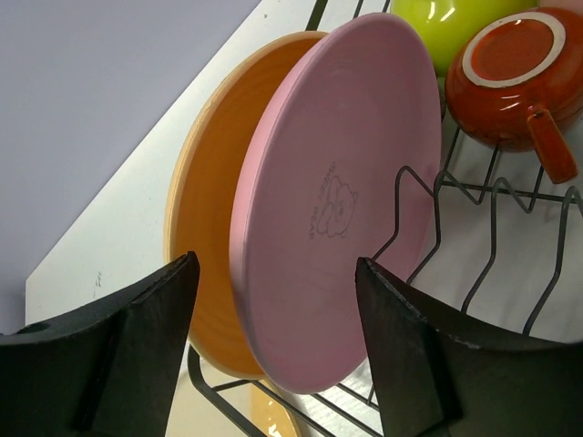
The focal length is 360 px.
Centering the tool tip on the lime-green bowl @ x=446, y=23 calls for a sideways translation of 11.5cm to the right.
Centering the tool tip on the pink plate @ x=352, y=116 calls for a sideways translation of 3.6cm to the right.
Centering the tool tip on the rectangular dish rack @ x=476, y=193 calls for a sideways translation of 14.3cm to the right.
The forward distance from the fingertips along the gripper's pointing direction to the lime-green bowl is 18.9cm.
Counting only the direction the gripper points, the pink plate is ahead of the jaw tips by 7.1cm.
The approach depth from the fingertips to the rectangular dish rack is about 10.4cm.
